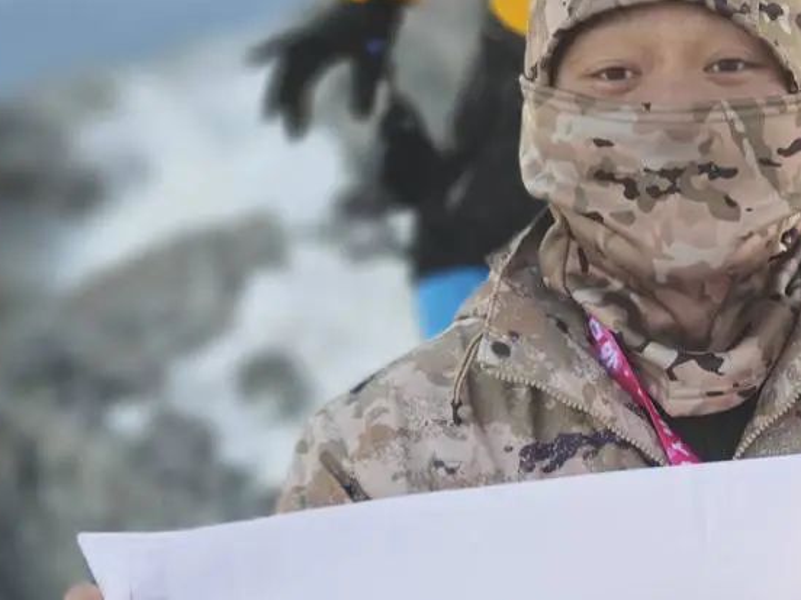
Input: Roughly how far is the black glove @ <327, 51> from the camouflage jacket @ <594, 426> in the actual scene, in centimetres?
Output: ~82.3 centimetres
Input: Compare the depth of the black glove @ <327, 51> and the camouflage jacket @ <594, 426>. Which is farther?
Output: The black glove
